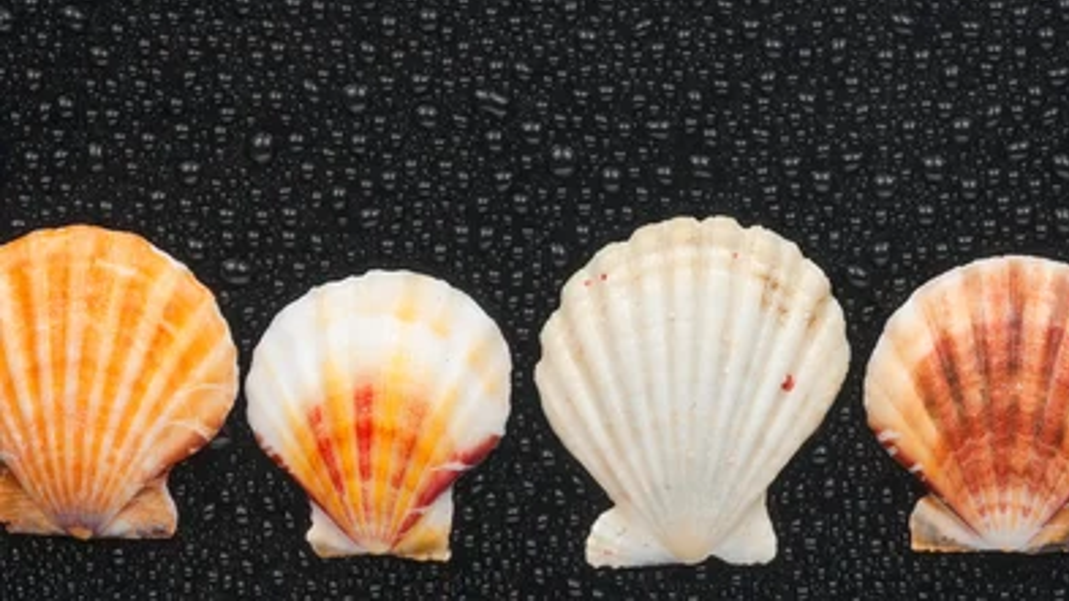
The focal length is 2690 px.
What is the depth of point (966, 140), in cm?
40.3
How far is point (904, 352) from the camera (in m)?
0.40
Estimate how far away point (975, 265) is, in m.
0.40
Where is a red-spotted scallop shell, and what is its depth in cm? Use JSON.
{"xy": [379, 406], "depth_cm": 39.7}
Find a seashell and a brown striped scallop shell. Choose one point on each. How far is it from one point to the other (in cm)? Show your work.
Seashell: pixel (689, 384), depth ≈ 39.7 cm
Brown striped scallop shell: pixel (1010, 401), depth ≈ 39.6 cm
Offset across the image ≈ 4.7 cm
Depth offset = 39.7 - 39.6 = 0.1 cm
Distance = √(offset across the image² + depth offset²) = √(4.7² + 0.1²) = 4.7 cm
